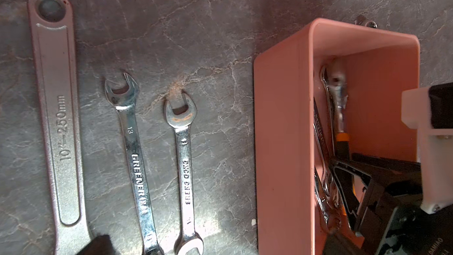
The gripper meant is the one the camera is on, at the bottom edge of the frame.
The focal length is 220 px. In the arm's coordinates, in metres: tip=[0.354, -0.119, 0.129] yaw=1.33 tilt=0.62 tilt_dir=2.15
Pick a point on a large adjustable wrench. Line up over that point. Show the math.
Large adjustable wrench: pixel (55, 114)
Going straight down, the gripper lands at: (161, 175)
Error right in the image ≈ -0.077 m
Error up in the image ≈ 0.052 m
Image right, in the arm's axes = (cos(yaw), sin(yaw)) = (cos(1.33), sin(1.33)) = (0.238, 0.971)
Image up, in the arm's axes = (-sin(yaw), cos(yaw)) = (-0.971, 0.238)
Move = error right × image right + error up × image up = -0.077 × (0.238, 0.971) + 0.052 × (-0.971, 0.238) = (-0.069, -0.062) m
Target = tip + move = (0.354, -0.119) + (-0.069, -0.062) = (0.285, -0.181) m
Distance to move = √((-0.069)² + (-0.062)²) = 0.093 m
Lined up before the move (within 0.02 m)? 0.093 ≥ 0.02, so no
